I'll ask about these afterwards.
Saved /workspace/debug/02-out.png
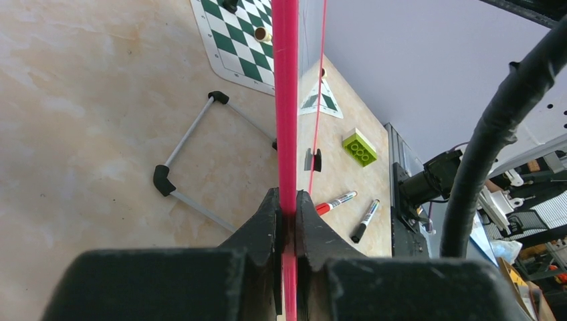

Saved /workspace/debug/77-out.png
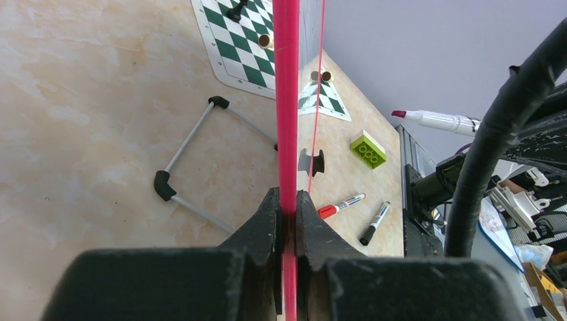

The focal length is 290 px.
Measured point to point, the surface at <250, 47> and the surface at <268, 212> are 424 mm apart.
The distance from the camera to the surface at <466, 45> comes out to 709 mm.
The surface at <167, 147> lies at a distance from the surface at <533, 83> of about 255 mm.
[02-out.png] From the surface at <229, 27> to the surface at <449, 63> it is 597 mm.
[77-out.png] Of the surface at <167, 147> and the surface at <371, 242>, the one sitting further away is the surface at <371, 242>.
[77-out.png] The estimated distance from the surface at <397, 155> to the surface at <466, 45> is 331 mm.
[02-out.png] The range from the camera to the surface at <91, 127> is 213 mm.
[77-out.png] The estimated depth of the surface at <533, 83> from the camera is 68 mm.
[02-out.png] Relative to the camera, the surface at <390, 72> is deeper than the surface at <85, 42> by 556 mm.
